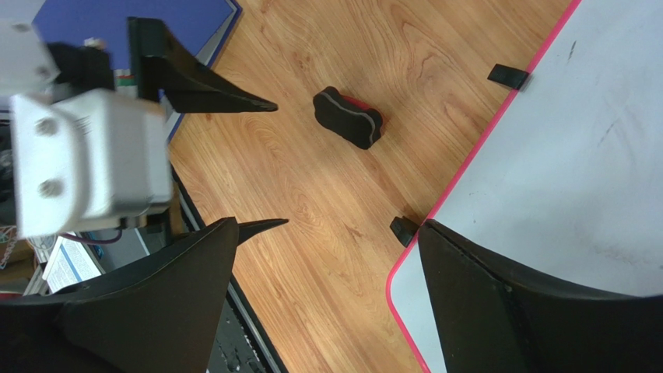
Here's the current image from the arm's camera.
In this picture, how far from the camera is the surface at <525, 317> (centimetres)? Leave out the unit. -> 6.7
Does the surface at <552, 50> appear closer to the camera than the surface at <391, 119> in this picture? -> yep
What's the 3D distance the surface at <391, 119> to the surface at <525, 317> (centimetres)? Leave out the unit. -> 27.3
